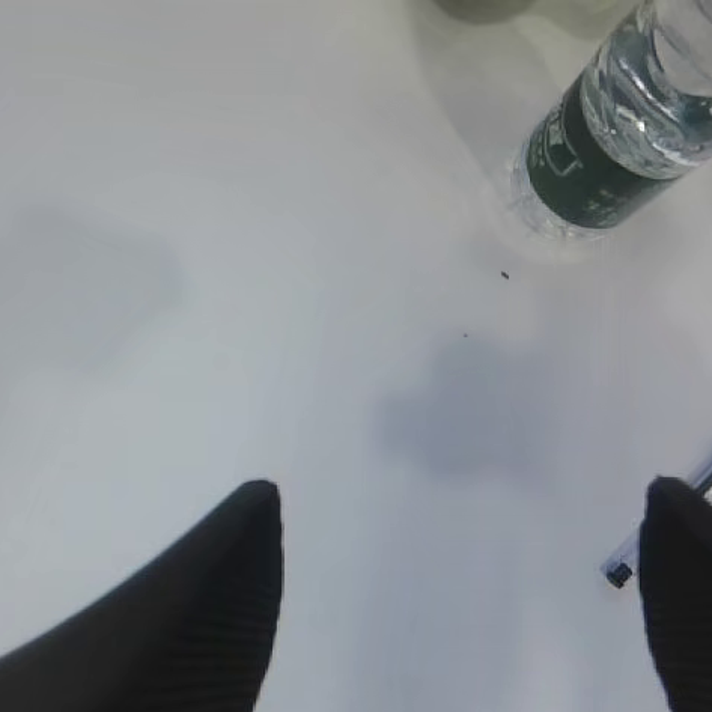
**Which way, right or left, should the bottle at (652, 115) be pushed, as seen from the camera, to bring it to the middle of the picture?**
left

**Which way should the camera pan to push the bottle at (652, 115) further from the centre of the view, left or right?**
left

